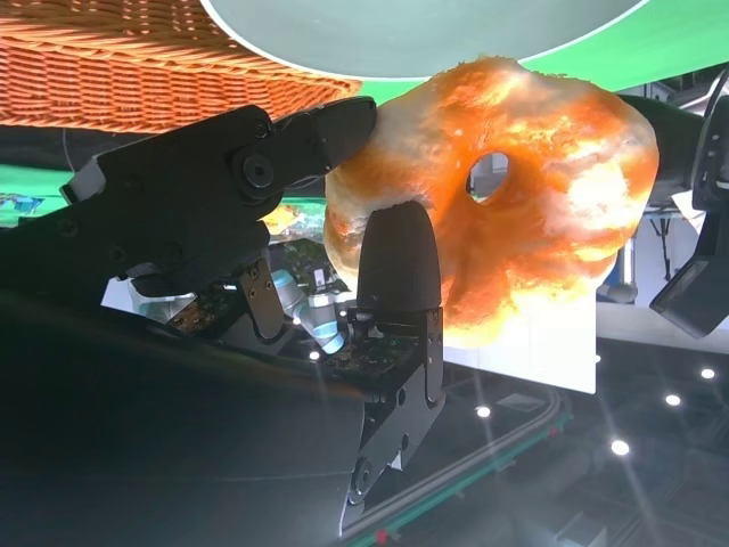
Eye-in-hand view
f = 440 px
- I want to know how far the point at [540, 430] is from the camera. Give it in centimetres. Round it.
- Roughly 400cm from the viewpoint.
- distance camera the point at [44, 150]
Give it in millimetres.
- The point at [44, 150] sits about 711mm away.
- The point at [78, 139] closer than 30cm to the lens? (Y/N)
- N
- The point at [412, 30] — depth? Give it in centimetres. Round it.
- Around 28cm.
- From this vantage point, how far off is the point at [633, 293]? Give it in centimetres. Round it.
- Somewhere near 241cm.
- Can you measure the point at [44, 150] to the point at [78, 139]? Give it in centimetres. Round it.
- About 5cm apart.
